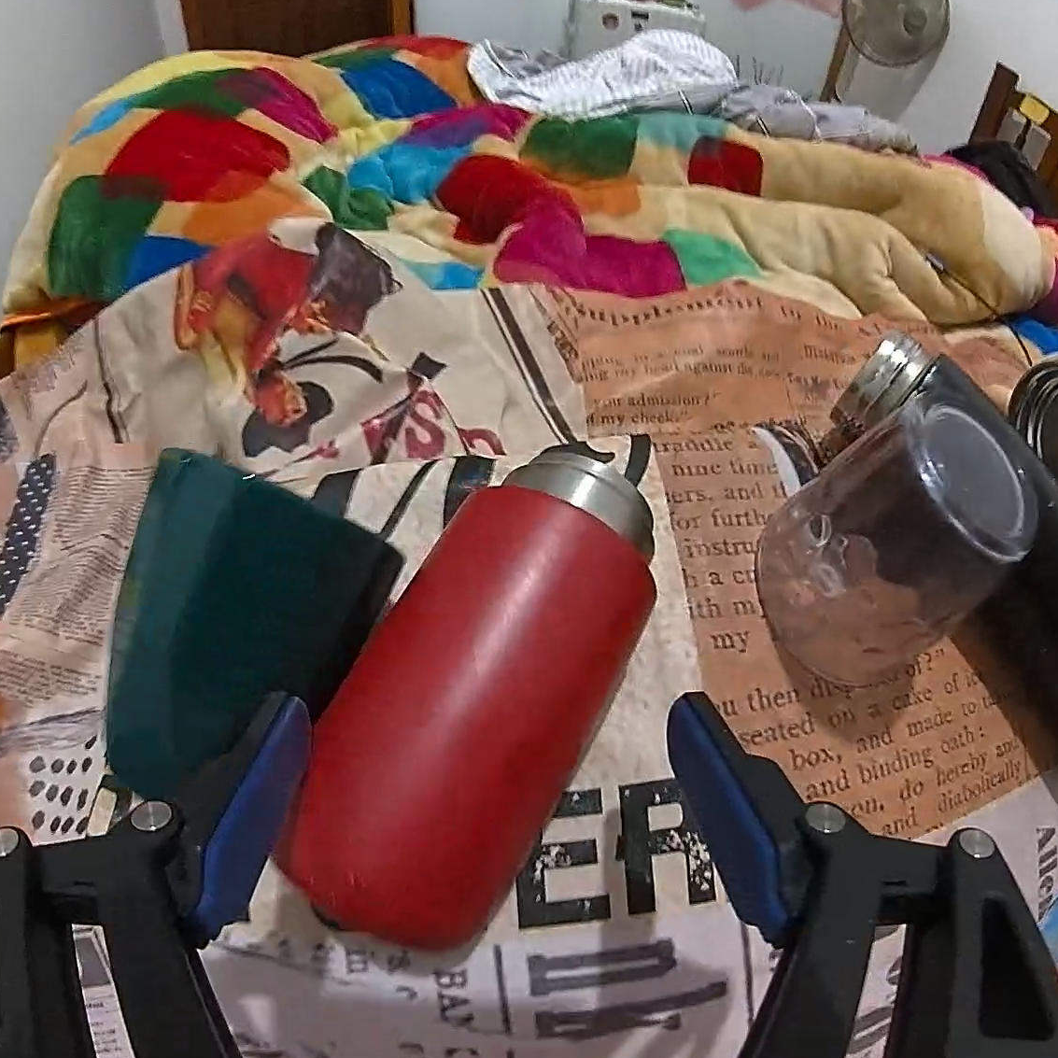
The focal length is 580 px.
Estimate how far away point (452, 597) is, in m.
0.127
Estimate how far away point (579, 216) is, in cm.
42.6
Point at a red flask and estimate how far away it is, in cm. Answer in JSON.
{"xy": [448, 744], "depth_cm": 11.1}
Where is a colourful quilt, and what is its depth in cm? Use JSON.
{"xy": [375, 137], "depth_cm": 53.2}
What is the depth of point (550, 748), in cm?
12.1
